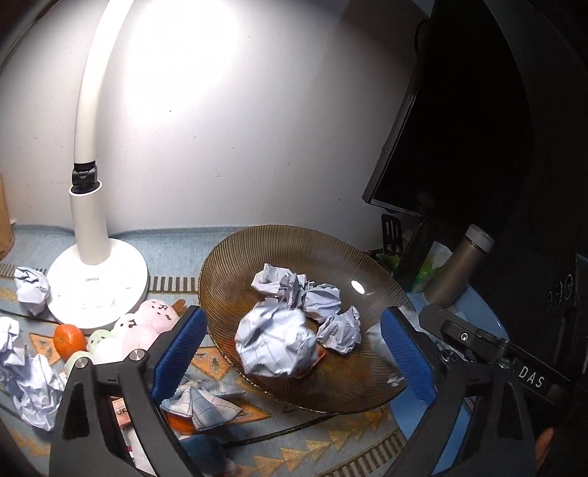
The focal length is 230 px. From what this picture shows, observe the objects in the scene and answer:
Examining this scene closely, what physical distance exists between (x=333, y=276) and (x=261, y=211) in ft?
0.516

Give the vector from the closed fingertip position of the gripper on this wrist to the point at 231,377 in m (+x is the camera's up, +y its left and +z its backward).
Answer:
(-0.100, 0.061, -0.066)

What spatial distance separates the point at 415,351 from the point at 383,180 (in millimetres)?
247

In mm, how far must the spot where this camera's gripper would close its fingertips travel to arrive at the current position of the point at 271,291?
142

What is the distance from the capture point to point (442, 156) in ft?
0.882

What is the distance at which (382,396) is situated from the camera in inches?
6.41

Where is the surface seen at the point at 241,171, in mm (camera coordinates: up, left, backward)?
(107, 72, -310)

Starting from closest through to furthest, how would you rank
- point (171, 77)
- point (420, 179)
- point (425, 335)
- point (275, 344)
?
point (425, 335) → point (275, 344) → point (171, 77) → point (420, 179)

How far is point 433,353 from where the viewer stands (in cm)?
6.9

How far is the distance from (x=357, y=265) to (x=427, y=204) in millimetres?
158

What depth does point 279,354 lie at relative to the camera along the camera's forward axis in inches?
6.31

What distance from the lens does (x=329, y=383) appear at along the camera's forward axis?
21.2 centimetres

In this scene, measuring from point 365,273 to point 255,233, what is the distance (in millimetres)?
178

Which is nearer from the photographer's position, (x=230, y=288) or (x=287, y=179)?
(x=230, y=288)

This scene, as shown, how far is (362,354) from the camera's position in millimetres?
251

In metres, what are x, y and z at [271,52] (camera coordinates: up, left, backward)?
(0.253, 0.026, -0.215)

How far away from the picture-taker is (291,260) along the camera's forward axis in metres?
0.351

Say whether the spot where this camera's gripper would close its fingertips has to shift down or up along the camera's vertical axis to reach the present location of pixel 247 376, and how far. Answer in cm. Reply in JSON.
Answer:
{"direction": "down", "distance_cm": 6.2}

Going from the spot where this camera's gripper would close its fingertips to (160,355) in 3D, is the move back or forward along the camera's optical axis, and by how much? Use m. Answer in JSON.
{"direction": "back", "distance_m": 0.064}

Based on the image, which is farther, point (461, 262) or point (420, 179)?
point (461, 262)

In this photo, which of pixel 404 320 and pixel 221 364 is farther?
pixel 221 364

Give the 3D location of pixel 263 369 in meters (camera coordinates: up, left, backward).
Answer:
(-0.097, 0.022, -0.156)

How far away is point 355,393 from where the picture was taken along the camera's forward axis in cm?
18.9

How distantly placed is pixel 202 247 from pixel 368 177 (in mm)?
322

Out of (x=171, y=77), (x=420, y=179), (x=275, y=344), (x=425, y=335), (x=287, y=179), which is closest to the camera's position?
(x=425, y=335)

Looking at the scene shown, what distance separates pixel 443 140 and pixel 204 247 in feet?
1.328

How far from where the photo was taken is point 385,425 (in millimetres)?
184
